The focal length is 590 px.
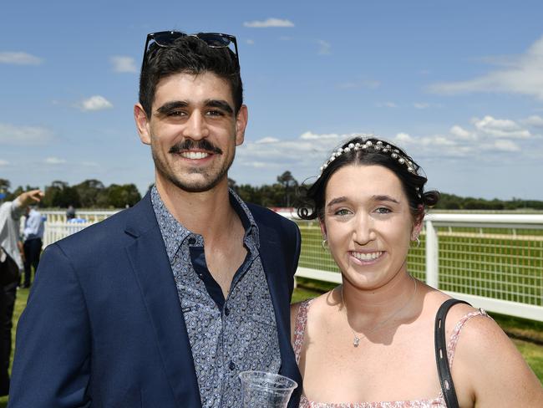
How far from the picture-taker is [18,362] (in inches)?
87.2

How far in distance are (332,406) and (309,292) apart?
9.78 metres

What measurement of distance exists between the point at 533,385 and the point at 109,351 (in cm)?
168

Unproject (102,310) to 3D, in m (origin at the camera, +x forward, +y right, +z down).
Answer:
(2.24, -0.65, 0.41)

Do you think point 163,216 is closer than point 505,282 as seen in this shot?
Yes

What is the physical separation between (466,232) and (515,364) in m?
5.44

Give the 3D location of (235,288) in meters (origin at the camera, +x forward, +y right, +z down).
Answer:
(2.57, -0.16, 0.37)

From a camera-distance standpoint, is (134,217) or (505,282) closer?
(134,217)

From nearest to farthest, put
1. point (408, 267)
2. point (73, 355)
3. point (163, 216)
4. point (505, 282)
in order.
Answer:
point (73, 355)
point (163, 216)
point (505, 282)
point (408, 267)

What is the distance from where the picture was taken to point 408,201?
2.69 meters

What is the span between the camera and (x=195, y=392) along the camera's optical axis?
7.41 ft

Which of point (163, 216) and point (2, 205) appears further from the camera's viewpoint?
point (2, 205)

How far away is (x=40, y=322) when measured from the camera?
2.16 meters

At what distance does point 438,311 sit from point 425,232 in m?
5.82

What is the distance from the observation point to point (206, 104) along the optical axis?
8.42 ft

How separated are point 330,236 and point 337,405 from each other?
753 mm

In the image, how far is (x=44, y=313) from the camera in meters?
2.16

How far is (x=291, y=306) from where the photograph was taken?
3.13 metres

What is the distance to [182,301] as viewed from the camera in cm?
243

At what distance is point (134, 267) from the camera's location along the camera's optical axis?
2357 millimetres

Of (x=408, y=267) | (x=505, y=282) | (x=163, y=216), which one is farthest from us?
(x=408, y=267)

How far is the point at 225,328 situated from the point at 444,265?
19.9ft

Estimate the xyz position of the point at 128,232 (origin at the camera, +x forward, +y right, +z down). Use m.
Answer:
(2.43, -0.59, 0.12)
